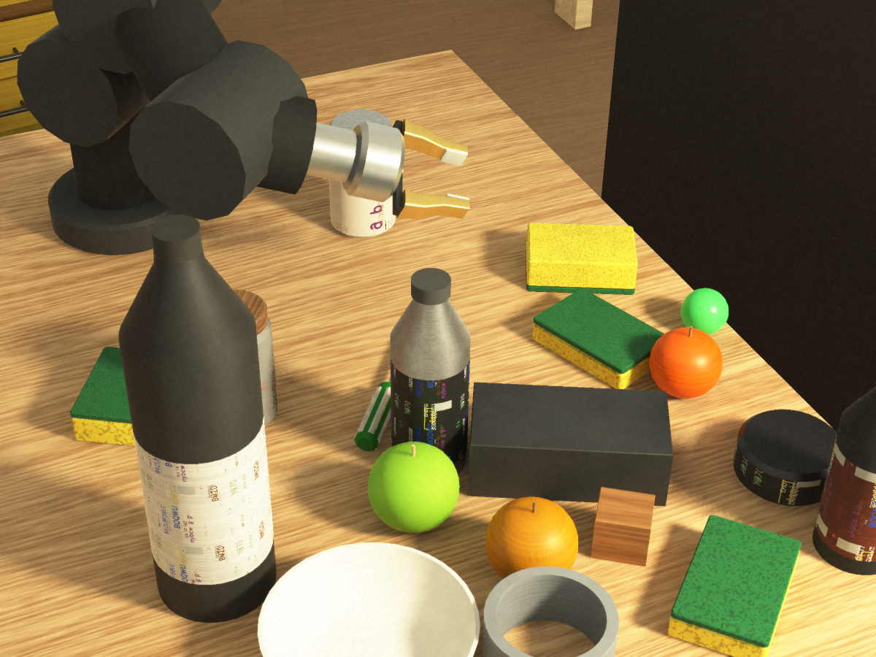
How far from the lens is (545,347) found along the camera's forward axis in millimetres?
1290

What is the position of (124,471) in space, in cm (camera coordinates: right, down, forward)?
(-25.4, 11.5, 115.4)

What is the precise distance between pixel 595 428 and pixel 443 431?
11.9 cm

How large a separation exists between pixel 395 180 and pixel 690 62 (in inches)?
25.43

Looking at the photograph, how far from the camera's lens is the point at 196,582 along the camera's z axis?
1004 millimetres

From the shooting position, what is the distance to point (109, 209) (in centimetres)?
139.7

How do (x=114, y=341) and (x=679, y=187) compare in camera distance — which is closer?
(x=114, y=341)

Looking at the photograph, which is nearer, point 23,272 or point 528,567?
point 528,567

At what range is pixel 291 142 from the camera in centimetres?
117.0

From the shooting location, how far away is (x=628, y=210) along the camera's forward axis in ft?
6.420

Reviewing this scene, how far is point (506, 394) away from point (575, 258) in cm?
23.4

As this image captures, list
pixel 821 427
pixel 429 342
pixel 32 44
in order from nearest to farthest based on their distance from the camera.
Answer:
pixel 429 342, pixel 821 427, pixel 32 44

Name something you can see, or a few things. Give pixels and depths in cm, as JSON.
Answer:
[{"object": "bottle", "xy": [198, 431], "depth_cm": 91.9}, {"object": "ball", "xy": [704, 310], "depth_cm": 127.8}]

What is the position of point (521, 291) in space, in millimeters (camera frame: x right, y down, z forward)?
(80, -35, 1357)

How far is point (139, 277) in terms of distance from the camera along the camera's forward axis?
136.8cm

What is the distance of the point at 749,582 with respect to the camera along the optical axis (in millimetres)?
1032

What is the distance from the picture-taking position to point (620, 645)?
101.6 cm

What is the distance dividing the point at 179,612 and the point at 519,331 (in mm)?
431
